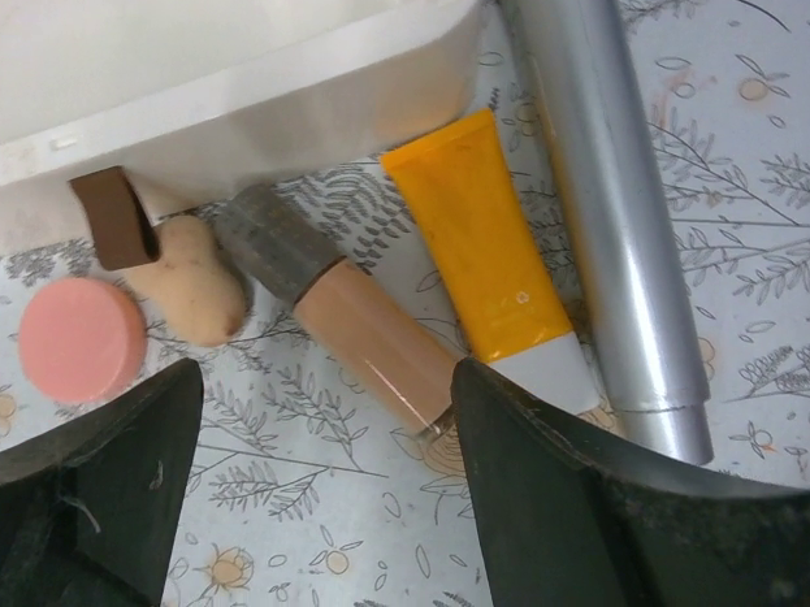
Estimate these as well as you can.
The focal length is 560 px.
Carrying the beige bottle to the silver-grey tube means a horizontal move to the right in the frame.
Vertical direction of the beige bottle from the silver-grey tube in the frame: down
